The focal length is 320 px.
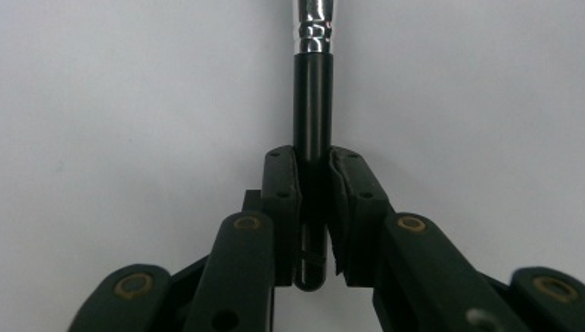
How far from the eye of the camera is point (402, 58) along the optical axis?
116 mm

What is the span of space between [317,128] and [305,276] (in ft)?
0.138

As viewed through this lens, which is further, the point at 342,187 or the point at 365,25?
the point at 365,25

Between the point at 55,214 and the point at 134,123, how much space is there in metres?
0.045

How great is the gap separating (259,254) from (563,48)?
135 millimetres

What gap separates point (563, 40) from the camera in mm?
120

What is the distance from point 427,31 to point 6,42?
14.6 cm

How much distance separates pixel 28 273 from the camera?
11.6 centimetres

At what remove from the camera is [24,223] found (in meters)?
0.114

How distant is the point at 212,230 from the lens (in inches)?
4.68

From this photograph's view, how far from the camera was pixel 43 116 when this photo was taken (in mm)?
110

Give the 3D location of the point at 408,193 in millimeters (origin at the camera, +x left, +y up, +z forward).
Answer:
(-43, -10, 122)

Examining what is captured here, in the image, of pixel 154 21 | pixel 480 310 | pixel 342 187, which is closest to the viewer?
pixel 480 310

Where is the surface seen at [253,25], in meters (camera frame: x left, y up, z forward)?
(0.013, 0.049, 0.112)

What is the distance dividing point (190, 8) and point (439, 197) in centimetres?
11.3

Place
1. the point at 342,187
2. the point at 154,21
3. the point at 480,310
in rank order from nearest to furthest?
1. the point at 480,310
2. the point at 342,187
3. the point at 154,21

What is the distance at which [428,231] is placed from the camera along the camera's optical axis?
0.069 m

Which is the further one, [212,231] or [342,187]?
[212,231]

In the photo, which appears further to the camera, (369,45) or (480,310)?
(369,45)

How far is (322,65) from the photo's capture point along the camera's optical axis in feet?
0.271

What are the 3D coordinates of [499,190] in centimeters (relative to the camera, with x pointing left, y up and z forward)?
(-7.9, -0.9, 12.4)

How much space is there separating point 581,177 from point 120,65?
0.578 ft

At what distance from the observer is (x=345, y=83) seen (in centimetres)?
11.6
